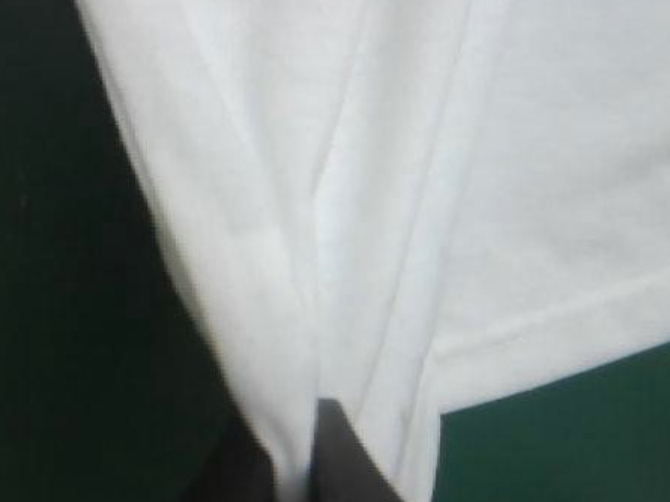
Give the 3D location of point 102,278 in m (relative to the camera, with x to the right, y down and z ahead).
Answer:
(-0.057, 0.007, 0.178)

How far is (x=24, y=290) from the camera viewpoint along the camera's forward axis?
17.3 cm

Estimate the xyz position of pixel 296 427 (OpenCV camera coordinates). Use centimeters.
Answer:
(-0.5, 2.5, 10.5)

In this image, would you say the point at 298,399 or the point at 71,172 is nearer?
the point at 298,399

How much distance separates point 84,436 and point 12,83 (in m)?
0.088

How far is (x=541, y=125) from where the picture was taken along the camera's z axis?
0.195 metres

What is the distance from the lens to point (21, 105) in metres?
0.166

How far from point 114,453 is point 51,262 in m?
0.053

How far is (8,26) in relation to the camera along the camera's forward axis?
0.534ft

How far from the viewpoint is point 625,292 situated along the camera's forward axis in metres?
0.216

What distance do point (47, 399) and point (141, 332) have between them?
28mm

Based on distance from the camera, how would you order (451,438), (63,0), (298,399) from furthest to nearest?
(451,438) > (63,0) > (298,399)

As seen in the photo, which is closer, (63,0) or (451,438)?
(63,0)

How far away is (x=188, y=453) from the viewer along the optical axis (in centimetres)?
19.4

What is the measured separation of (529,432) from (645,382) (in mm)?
38

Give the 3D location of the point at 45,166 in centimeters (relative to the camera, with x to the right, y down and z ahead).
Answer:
(-6.7, -2.0, 16.9)

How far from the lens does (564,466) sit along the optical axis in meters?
0.225

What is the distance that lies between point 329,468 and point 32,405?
0.115 meters

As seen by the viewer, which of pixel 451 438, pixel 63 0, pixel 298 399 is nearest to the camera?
pixel 298 399

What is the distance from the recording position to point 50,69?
0.166 meters

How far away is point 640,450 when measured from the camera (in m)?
0.230

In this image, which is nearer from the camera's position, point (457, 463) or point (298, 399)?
point (298, 399)
